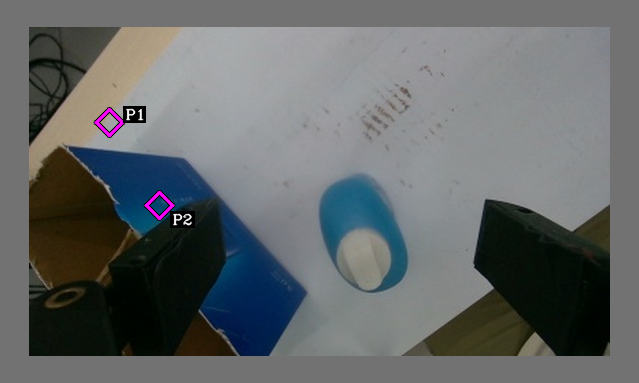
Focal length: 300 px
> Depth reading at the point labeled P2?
Around 29 centimeters
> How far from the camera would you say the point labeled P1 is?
Around 42 centimeters
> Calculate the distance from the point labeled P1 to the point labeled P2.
Around 23 centimeters
